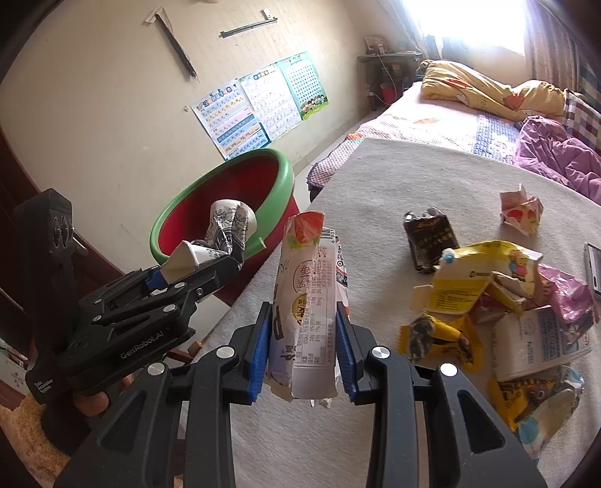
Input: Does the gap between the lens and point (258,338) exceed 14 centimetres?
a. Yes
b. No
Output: b
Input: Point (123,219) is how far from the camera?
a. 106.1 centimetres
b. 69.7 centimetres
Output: a
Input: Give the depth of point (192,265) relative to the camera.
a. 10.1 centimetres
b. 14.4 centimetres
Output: b
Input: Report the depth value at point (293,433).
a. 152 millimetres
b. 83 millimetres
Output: a
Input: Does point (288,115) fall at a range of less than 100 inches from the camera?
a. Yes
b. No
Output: a
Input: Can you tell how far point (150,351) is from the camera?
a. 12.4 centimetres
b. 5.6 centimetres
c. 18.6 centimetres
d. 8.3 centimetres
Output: d
